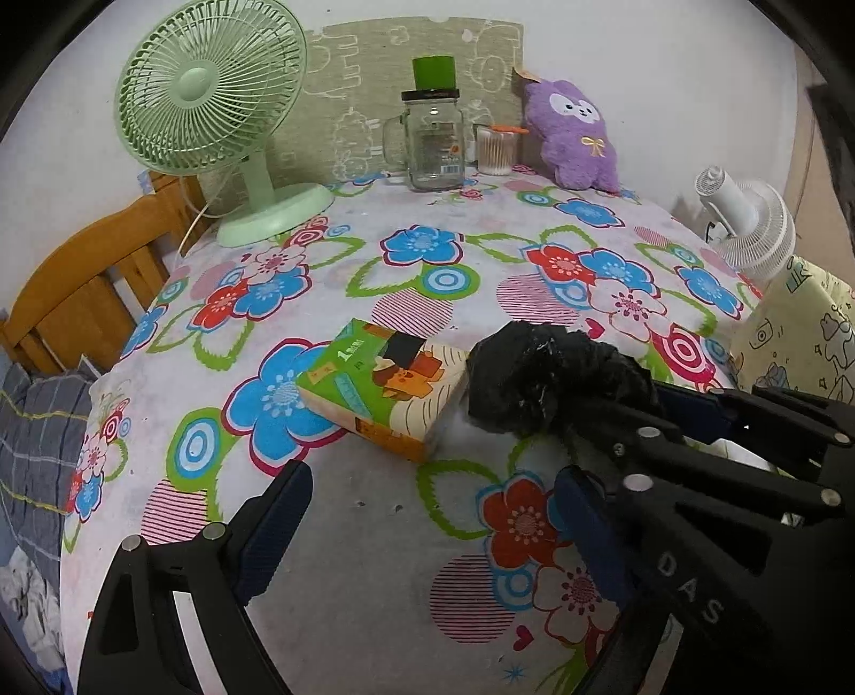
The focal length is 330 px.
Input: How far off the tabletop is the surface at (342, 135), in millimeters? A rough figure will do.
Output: 81 millimeters.
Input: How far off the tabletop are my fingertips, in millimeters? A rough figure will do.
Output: 16 millimeters.
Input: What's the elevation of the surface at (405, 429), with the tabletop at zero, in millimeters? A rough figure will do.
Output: 24 millimeters.
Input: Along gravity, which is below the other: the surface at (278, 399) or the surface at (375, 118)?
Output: The surface at (278, 399).
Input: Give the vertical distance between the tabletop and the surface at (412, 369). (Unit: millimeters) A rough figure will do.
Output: 25 millimeters.
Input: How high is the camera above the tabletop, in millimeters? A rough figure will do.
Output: 138 millimeters.
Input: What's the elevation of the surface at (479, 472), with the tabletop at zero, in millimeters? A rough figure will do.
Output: 0 millimeters.
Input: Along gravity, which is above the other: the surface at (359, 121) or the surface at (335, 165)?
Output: The surface at (359, 121).
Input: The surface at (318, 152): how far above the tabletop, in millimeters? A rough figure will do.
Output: 60 millimeters.
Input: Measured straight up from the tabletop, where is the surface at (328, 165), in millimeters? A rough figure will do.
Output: 32 millimeters.
